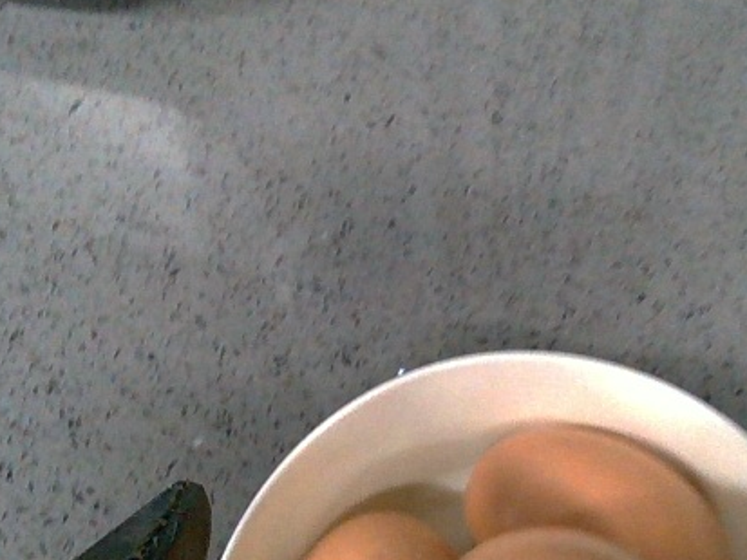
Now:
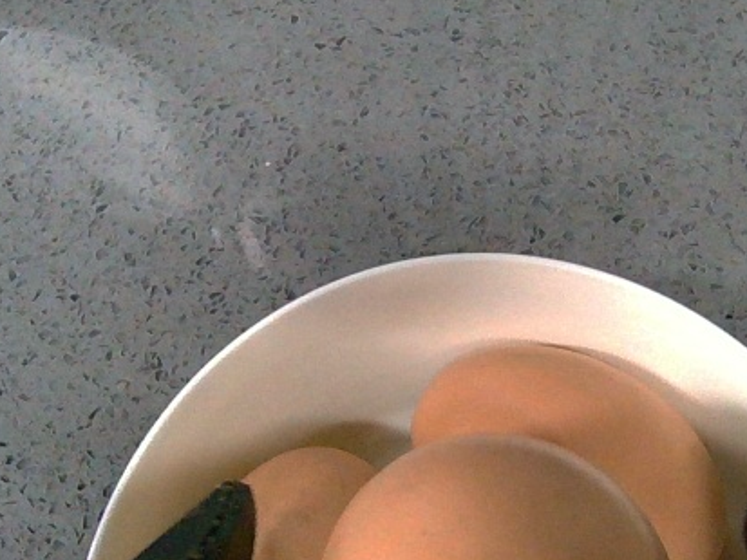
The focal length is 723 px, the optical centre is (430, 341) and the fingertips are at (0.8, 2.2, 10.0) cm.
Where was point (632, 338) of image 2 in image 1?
[652, 422]
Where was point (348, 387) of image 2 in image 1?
[405, 458]
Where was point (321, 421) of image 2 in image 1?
[382, 486]
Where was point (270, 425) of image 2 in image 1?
[338, 494]
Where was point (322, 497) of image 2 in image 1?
out of view
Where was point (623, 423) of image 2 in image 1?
[648, 502]
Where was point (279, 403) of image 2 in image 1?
[346, 476]
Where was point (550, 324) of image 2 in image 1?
[585, 412]
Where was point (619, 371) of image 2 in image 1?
[641, 450]
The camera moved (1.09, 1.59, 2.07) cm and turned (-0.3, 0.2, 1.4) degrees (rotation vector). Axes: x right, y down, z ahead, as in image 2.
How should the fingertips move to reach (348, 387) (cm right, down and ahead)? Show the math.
Same point in image 1: (405, 458)
Lens distortion: small
Corrected for the turn = (405, 458) rotated by (0.3, -0.2, -1.4) degrees = (405, 455)
Shift in y = 455 − 387 = 68 px
Pixels from centre = 455 − 341 = 114 px
Depth = (focal length × move down − pixels from centre × move ahead) / shift = (723 × 1.59 − 114 × 2.07) / 68 = (1149.57 − 235.98) / 68 = 913.59 / 68 = 13.4 cm
Right of the camera = (x − centre x) × depth / focal length = (348 − 430) × 13.4 / 723 = -1.5 cm
Down from the camera = (y − centre y) × depth / focal length = (387 − 341) × 13.4 / 723 = 0.9 cm
From the fingertips = (right, down, depth) − fingertips = (-1.5, 0.9, 13.4) − (0.8, 2.2, 10.0) = (-2.3, -1.3, 3.4) cm
Between the fingers? no
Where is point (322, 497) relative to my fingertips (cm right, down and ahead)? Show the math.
Same point in image 1: out of view, so can't triangulate
Depth ≈ 11.3 cm
Right of the camera = (x − centre x) × depth / focal length = (322 − 430) × 11.3 / 723 = -1.7 cm
Down from the camera = (y − centre y) × depth / focal length = (497 − 341) × 11.3 / 723 = 2.4 cm
From the fingertips = (right, down, depth) − fingertips = (-1.7, 2.4, 11.3) − (0.8, 2.2, 10.0) = (-2.5, 0.2, 1.3) cm
Between the fingers? maybe
